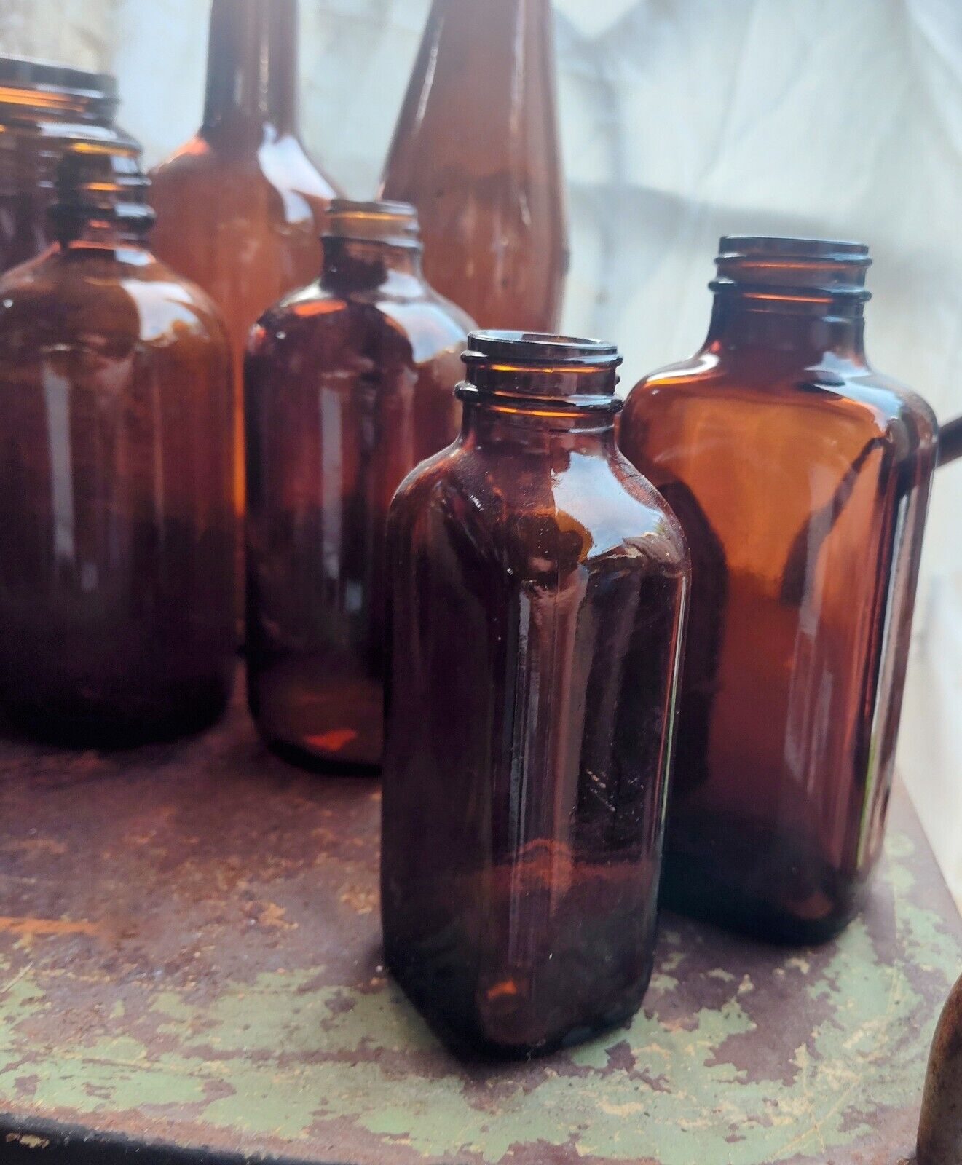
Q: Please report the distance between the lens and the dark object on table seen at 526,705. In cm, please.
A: 29.6 cm.
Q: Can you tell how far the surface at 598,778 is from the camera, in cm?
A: 30.4 cm.
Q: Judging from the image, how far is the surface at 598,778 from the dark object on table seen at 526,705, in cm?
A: 2.0 cm.
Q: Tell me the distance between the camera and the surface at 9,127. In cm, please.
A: 41.8 cm.
